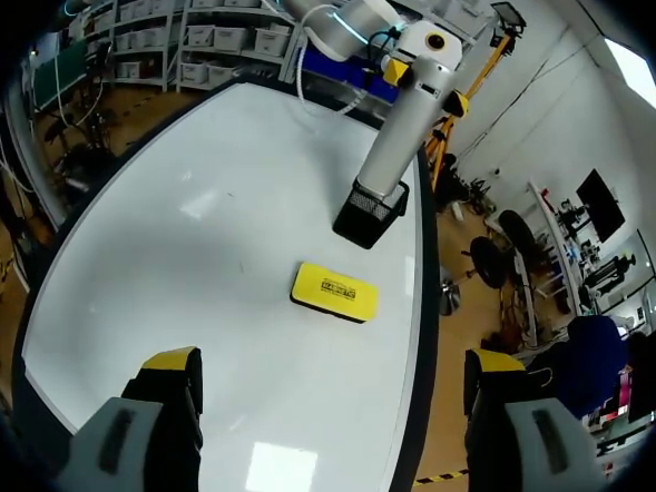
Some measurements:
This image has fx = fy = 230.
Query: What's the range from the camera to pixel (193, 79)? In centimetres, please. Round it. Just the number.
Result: 159
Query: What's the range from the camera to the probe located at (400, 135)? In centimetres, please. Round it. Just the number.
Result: 22
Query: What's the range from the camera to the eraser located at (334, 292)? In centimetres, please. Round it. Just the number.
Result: 29
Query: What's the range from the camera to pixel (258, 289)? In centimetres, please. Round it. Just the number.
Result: 28
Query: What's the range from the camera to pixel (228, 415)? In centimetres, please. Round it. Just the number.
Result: 19
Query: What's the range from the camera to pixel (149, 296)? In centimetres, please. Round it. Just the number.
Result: 23
